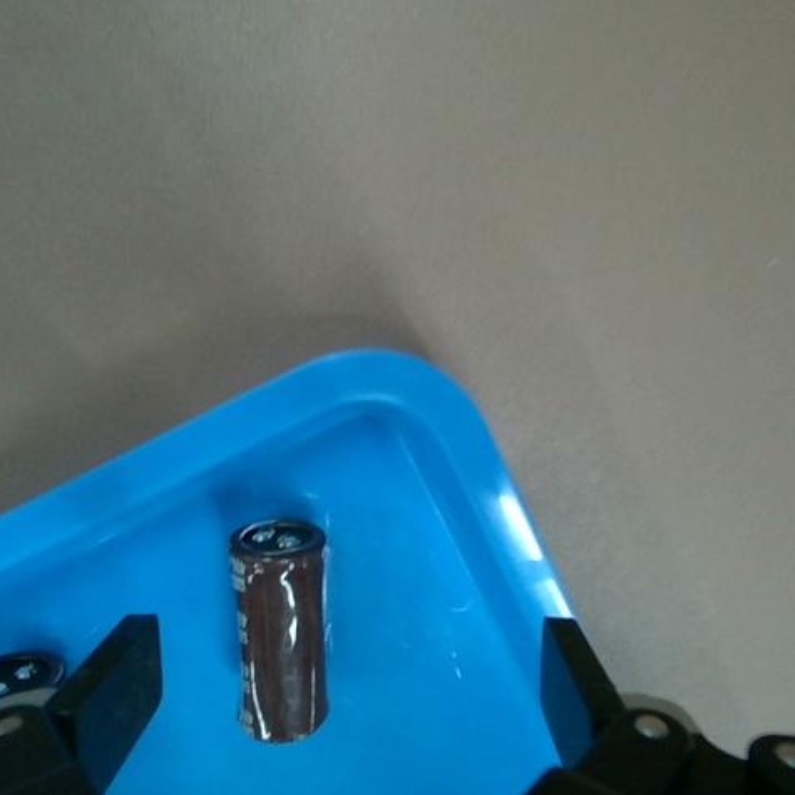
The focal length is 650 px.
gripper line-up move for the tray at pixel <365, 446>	Right by 0.2 cm and up by 4.6 cm.
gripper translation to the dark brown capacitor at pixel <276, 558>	Left by 2.2 cm, up by 1.9 cm and forward by 1.8 cm.
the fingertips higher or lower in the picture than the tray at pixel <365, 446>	Lower.
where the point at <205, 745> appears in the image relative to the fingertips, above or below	Below.
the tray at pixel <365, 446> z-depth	20.5 cm.
